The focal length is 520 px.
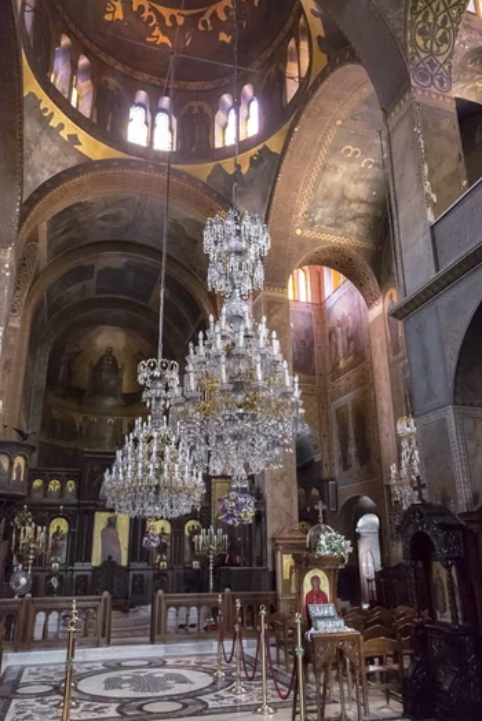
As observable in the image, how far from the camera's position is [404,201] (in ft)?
24.4

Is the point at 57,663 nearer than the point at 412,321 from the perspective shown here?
No

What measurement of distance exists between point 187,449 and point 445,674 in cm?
520

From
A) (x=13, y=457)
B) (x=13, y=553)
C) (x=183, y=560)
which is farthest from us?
(x=183, y=560)

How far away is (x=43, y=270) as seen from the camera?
658 inches

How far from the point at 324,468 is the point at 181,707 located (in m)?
12.5

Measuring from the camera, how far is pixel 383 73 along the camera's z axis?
807cm

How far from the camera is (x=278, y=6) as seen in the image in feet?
43.9

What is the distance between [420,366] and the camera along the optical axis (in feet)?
21.4

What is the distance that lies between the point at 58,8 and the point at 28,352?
10014 mm

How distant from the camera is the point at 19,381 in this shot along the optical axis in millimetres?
15011

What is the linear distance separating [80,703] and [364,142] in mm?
12593

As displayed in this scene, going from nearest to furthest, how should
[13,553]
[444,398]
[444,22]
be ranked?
[444,398] → [444,22] → [13,553]

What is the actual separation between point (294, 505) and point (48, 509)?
9736 millimetres

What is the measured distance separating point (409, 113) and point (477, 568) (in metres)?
6.00

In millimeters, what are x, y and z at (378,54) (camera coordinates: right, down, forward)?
(2076, -4639, 8078)

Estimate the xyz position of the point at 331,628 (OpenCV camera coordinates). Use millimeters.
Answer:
(903, 2684, 5183)

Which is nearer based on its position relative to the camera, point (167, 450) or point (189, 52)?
point (167, 450)

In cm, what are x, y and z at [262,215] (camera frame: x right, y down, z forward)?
(55, -378, 1376)

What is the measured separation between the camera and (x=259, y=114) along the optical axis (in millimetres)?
14316

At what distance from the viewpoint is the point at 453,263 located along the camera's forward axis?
230 inches

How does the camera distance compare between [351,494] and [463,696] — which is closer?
[463,696]

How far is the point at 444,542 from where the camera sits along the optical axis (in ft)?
17.4
